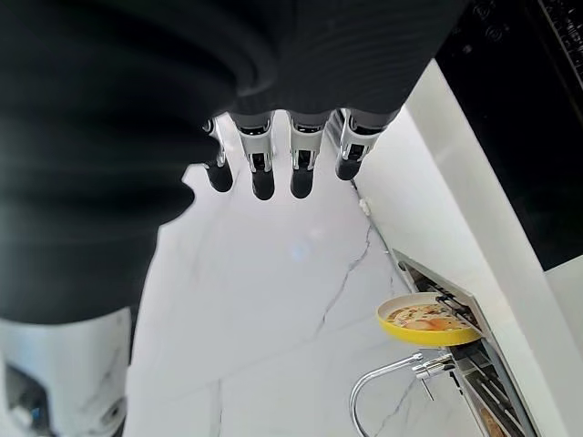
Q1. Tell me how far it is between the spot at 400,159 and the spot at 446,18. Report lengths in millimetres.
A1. 320 millimeters

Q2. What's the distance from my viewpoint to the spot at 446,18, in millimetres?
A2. 63 millimeters

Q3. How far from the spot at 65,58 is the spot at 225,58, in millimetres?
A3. 28 millimeters

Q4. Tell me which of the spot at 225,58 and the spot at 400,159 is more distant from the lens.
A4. the spot at 400,159

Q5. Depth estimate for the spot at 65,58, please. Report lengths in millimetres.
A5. 41 millimeters

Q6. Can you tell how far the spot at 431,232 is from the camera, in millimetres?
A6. 373 millimeters

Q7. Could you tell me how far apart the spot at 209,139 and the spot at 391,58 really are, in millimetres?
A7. 49 millimeters

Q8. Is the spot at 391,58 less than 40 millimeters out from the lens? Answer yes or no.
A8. no

